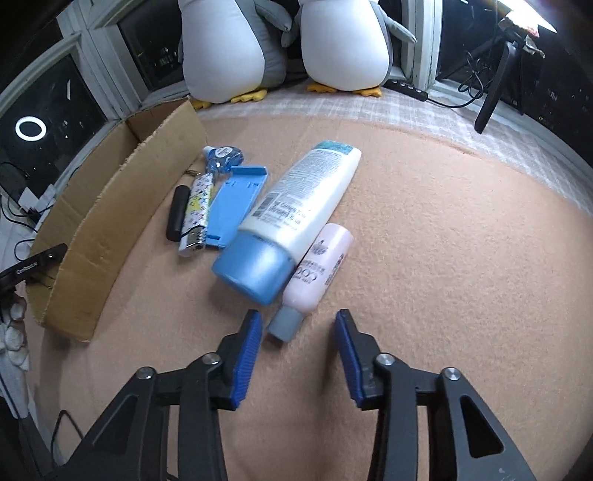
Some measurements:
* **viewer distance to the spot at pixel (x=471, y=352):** 10.2 cm
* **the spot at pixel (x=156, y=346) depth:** 13.2 cm
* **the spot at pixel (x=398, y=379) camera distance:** 6.3 cm
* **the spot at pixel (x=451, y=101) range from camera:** 23.0 cm
